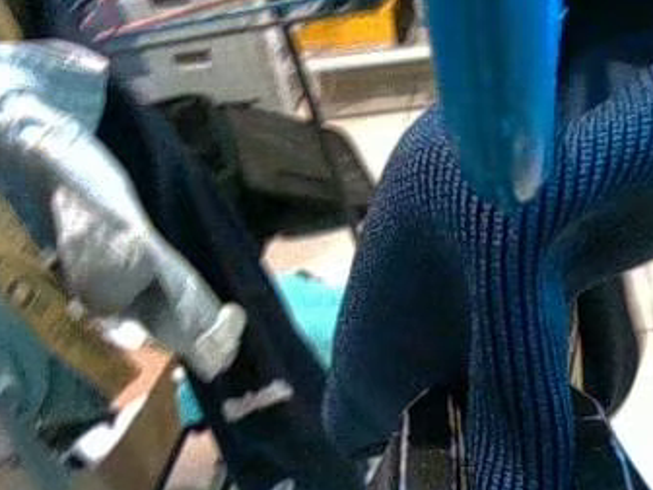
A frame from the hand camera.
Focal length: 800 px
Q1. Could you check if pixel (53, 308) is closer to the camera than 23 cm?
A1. No.

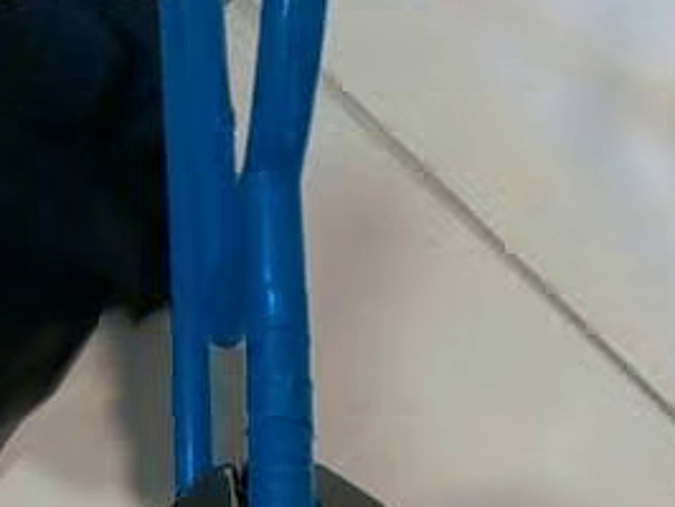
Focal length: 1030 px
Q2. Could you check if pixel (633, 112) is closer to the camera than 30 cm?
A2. No.

